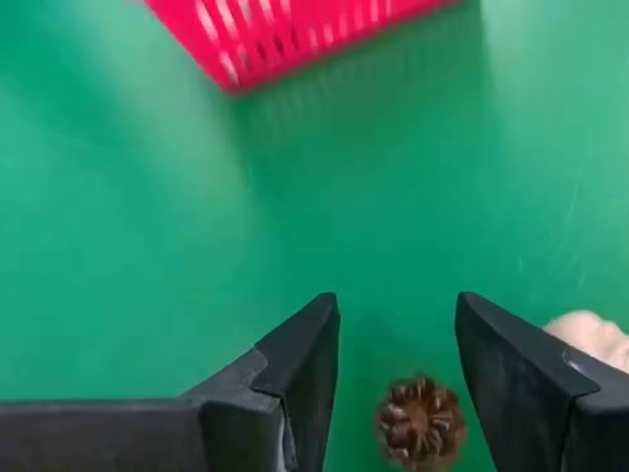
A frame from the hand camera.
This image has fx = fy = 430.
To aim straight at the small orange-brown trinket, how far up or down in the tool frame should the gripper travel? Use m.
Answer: down: 0.026 metres
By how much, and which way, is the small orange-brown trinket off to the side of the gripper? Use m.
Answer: right: 0.006 metres
